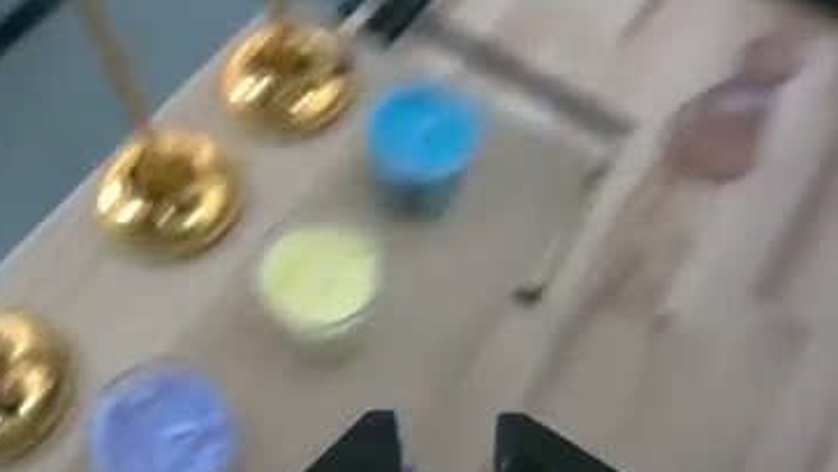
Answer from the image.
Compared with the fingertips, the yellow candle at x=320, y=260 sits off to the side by 3.5 centimetres to the left.
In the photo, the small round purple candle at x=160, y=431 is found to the left of the gripper.
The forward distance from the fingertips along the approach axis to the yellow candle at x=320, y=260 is 19.4 centimetres.
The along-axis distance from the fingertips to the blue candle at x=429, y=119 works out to 24.5 centimetres.
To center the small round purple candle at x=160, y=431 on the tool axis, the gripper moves 9.0 centimetres to the left and 7.7 centimetres down.
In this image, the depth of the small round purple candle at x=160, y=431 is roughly 27.0 centimetres.
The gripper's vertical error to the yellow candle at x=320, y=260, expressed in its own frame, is 2.8 centimetres down.
